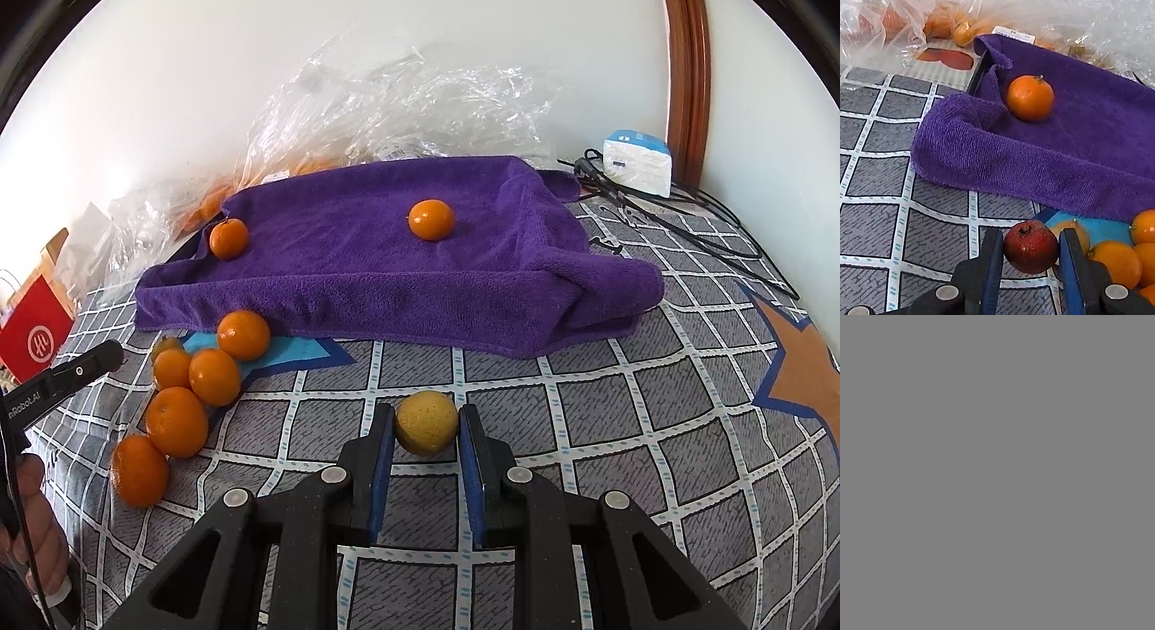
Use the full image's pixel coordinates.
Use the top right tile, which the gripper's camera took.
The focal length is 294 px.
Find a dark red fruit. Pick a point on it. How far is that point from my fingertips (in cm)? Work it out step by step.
Where the fingertips would meet: pixel (1030, 238), depth ~ 13.1 cm
Dark red fruit: pixel (1031, 247), depth ~ 10.9 cm
Forward = object depth - fingertip depth = 10.9 - 13.1 = -2.2 cm
Right of the fingertips ~ 0.0 cm
Down from the fingertips ~ -0.2 cm
Straight-line distance = sqrt(forward**2 + right**2 + down**2) = sqrt((-2.2)**2 + 0.0**2 + (-0.2)**2) = 2.2 cm
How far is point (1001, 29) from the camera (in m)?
0.362
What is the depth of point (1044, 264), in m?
0.110
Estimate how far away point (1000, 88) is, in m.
0.258
